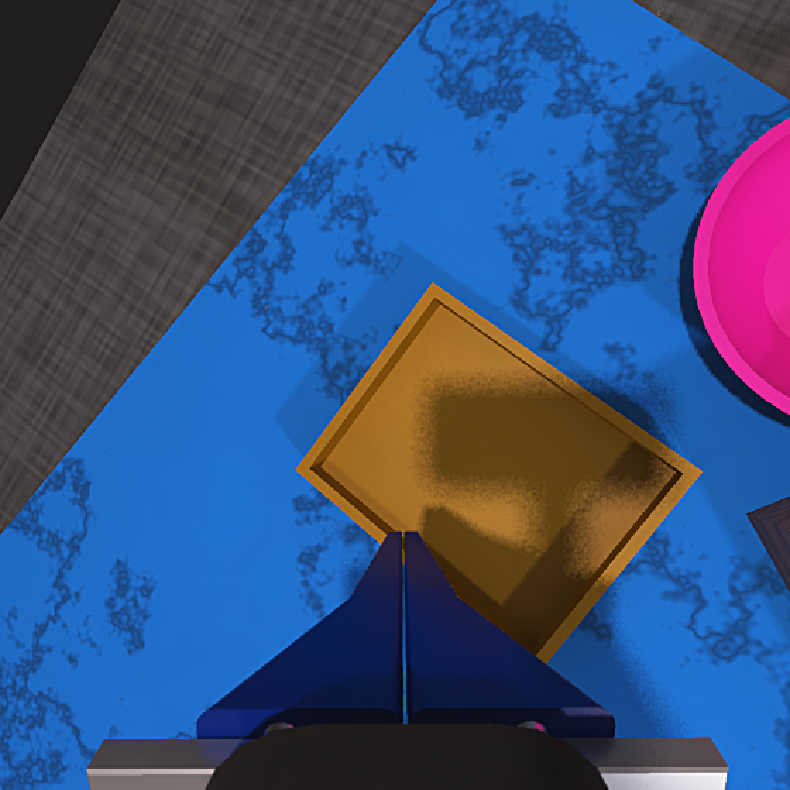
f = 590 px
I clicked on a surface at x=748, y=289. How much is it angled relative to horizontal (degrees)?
37

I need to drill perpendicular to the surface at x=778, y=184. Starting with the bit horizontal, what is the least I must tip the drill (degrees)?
46

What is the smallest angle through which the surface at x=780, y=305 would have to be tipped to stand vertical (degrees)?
90

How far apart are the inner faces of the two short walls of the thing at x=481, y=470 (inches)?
4.5

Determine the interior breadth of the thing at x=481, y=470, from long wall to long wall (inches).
3.4

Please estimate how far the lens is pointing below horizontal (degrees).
75

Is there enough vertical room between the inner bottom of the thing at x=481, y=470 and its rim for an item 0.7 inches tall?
No

